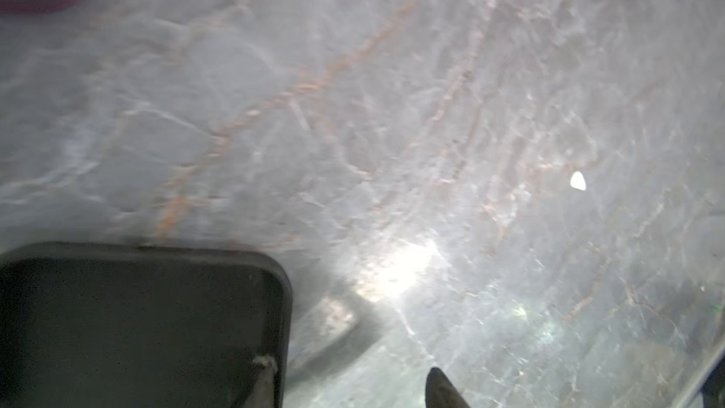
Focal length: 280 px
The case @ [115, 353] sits 8.1 cm from the camera.
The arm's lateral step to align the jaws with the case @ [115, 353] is 6.8 cm to the left.
